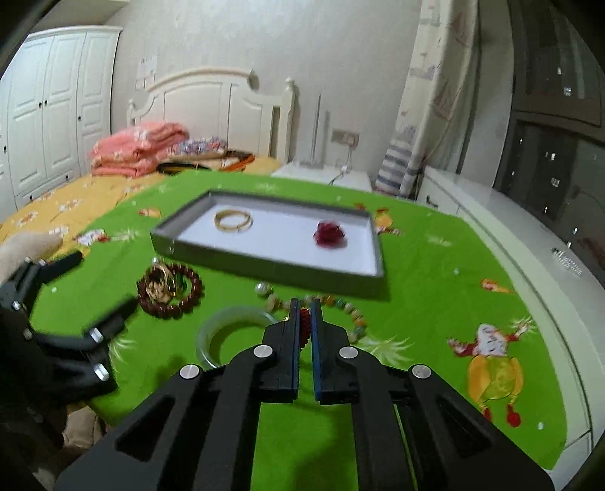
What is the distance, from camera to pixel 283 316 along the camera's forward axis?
0.727ft

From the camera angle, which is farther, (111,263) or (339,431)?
(111,263)

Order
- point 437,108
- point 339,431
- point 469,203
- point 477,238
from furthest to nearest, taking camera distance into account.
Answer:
point 437,108, point 469,203, point 477,238, point 339,431

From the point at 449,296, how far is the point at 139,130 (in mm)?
1754

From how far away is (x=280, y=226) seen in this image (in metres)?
0.364

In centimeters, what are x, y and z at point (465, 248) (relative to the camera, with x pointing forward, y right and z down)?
(37.9, 31.6, -0.3)

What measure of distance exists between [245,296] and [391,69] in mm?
1546

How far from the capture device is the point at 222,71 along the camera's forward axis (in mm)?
1184

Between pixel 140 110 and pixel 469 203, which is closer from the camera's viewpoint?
pixel 469 203

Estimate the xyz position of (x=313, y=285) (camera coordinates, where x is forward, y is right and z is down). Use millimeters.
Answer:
(253, 10, 39)

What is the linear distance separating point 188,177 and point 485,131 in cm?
121.0

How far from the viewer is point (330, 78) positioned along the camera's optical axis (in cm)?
117.1

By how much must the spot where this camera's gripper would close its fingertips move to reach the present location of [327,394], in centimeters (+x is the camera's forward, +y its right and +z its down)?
(-7.0, 0.6, 0.7)

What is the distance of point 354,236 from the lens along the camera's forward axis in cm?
36.0

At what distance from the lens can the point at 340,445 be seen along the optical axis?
0.396ft

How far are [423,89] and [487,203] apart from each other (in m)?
0.753

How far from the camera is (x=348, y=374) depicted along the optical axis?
6.6cm

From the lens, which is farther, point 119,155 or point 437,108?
point 119,155

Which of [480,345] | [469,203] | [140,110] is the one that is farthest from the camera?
[140,110]

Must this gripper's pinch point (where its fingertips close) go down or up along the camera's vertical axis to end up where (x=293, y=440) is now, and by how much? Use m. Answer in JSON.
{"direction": "down", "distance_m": 0.098}

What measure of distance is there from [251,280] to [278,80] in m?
1.497

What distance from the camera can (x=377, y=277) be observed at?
0.236 meters

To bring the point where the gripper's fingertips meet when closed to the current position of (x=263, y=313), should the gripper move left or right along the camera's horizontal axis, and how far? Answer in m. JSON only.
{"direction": "left", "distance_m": 0.037}

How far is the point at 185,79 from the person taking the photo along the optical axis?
4.025 feet

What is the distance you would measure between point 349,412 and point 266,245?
0.765 feet

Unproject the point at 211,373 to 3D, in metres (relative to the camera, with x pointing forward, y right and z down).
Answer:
(0.064, -0.030, 0.040)

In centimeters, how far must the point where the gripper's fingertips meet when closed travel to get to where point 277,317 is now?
9.9
